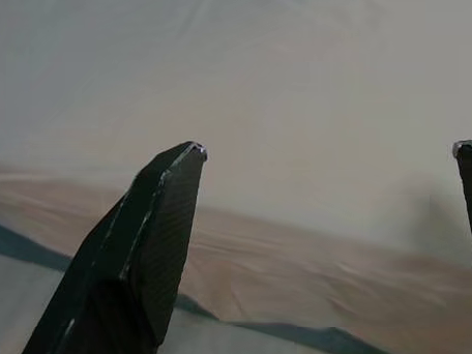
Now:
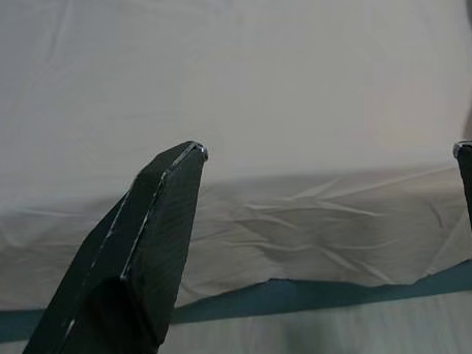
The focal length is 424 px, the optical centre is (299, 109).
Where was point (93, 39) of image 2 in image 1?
[227, 27]
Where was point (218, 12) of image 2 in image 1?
[358, 30]
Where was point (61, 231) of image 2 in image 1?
hidden
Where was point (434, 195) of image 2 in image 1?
out of view
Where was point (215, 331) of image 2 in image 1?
[258, 342]
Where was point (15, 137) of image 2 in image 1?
[132, 108]
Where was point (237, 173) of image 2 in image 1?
[338, 221]
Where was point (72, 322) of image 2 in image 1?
on the gripper
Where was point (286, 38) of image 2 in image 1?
[425, 79]
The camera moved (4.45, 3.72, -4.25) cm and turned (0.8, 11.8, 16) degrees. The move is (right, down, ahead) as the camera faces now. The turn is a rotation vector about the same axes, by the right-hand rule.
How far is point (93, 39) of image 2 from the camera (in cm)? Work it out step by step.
Match in image 1: (227, 27)
Lens distortion: small
Corrected for the turn = (227, 27) rotated by (-0.8, -11.8, -16) degrees = (113, 65)
Shift in y = 65 − 39 = 26 px
Pixels from centre = 65 − 109 = -44 px
Depth = (focal length × move down − pixels from centre × move ahead) ÷ shift = (424 × 3.72 − (-44) × (-4.25)) ÷ 26 = (1577.28 − 187) ÷ 26 = 1390.28 ÷ 26 = 53.5 cm
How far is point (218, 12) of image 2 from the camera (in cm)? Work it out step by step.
Match in image 1: (358, 30)
Lens distortion: small
Corrected for the turn = (358, 30) rotated by (-0.8, -11.8, -16) degrees = (248, 35)
Shift in x = 248 − 218 = 30 px
Pixels from centre = 248 − 299 = -51 px
Depth = (focal length × move right − pixels from centre × move ahead) ÷ shift = (424 × 4.45 − (-51) × (-4.25)) ÷ 30 = (1886.8 − 216.75) ÷ 30 = 1670.05 ÷ 30 = 55.7 cm
